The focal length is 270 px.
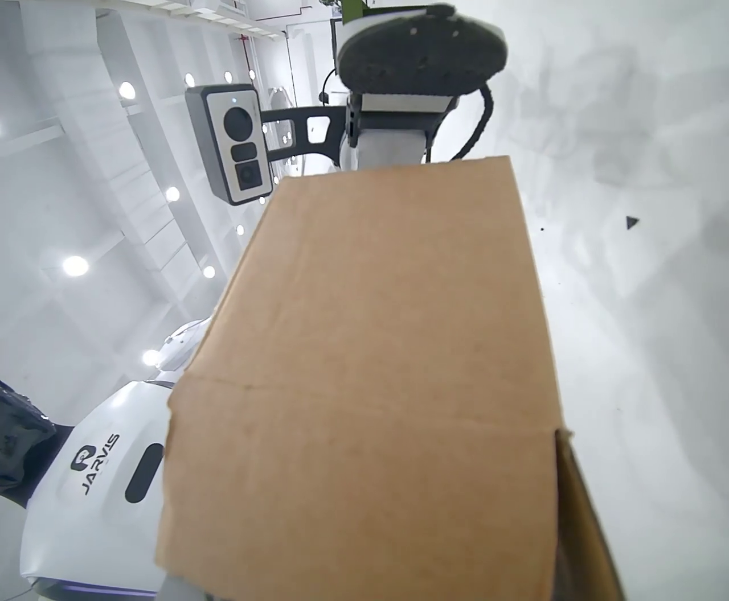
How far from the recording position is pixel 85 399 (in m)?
3.347

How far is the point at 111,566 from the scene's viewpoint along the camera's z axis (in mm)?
265

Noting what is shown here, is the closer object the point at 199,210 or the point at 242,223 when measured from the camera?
the point at 199,210

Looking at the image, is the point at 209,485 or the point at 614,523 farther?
the point at 614,523

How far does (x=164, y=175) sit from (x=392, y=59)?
19.359ft

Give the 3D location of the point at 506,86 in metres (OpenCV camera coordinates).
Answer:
(0.146, -0.194, 0.237)

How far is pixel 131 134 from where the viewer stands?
160.61 inches

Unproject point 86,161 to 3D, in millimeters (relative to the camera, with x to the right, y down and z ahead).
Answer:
(-3726, -1832, 3534)

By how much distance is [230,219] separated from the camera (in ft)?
19.327

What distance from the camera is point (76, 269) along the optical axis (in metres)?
3.451

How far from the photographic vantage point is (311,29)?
5.348 metres

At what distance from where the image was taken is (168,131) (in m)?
4.368

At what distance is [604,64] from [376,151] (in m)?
0.141

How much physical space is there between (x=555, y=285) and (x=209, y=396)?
0.241m

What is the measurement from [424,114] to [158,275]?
544.6 cm

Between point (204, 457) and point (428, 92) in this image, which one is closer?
point (204, 457)

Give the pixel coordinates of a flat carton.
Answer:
(369, 369)

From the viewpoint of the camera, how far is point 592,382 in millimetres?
169
